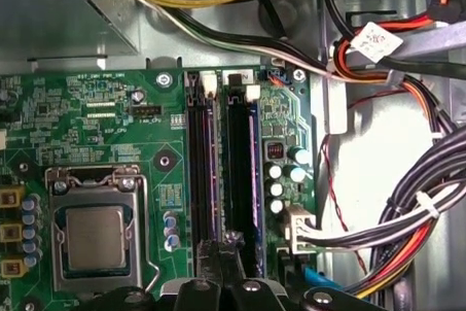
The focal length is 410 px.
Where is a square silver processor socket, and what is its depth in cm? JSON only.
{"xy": [95, 228], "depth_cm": 21.1}
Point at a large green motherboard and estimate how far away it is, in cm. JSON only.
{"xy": [33, 194], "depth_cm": 21.5}
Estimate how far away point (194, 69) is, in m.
0.22
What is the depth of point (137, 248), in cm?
21.4
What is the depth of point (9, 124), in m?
0.22
